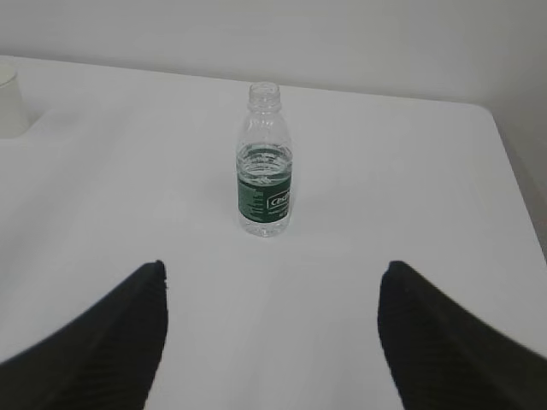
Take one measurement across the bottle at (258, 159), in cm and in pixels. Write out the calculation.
True size: about 5.7 cm
Edges: (237, 159), (291, 159)
Size in the image = 291 - 237 = 54 px
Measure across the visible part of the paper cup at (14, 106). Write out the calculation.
True size: about 9.7 cm
Edges: (14, 68), (14, 137)
Size in the image = 137 - 68 = 69 px
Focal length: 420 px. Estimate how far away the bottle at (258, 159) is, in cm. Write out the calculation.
Distance from the camera = focal length * true size / size in the image = 420 * 5.7 / 54 = 44.3 cm
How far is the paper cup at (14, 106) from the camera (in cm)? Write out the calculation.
Distance from the camera = focal length * true size / size in the image = 420 * 9.7 / 69 = 59.0 cm
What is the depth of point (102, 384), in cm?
7.9
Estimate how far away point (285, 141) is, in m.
0.429
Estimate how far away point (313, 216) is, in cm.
51.3
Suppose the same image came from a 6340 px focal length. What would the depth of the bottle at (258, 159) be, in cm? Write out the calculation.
Distance from the camera = focal length * true size / size in the image = 6340 * 5.7 / 54 = 669.2 cm
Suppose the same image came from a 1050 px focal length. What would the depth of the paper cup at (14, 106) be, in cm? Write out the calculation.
Distance from the camera = focal length * true size / size in the image = 1050 * 9.7 / 69 = 147.6 cm
